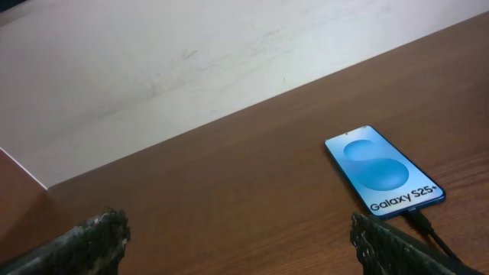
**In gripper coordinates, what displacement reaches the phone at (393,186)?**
Right by 0.168 metres, down by 0.099 metres, forward by 0.156 metres

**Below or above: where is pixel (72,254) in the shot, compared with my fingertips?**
Below

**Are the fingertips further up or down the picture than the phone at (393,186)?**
Down

